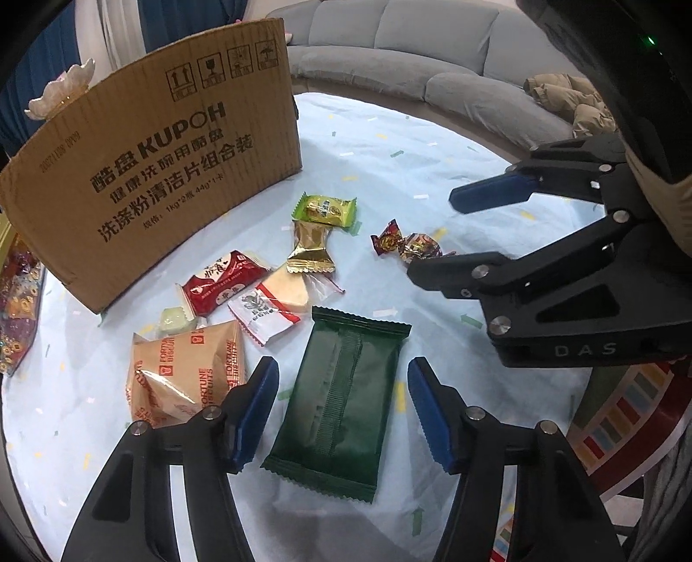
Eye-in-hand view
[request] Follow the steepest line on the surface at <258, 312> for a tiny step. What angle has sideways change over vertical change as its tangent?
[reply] About 85°
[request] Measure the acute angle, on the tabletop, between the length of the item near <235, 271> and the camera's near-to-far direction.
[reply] About 58°
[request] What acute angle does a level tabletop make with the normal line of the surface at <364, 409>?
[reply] About 87°
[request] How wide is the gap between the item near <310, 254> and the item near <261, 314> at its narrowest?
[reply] About 0.017 m
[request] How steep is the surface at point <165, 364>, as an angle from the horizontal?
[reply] About 30°
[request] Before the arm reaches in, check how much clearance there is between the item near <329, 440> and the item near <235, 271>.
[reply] About 0.041 m
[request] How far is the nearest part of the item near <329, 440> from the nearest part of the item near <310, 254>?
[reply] About 0.026 m
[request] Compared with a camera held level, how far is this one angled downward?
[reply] About 55°
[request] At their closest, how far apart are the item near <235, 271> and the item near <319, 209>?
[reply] About 0.045 m
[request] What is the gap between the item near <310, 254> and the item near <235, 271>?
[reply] About 0.012 m
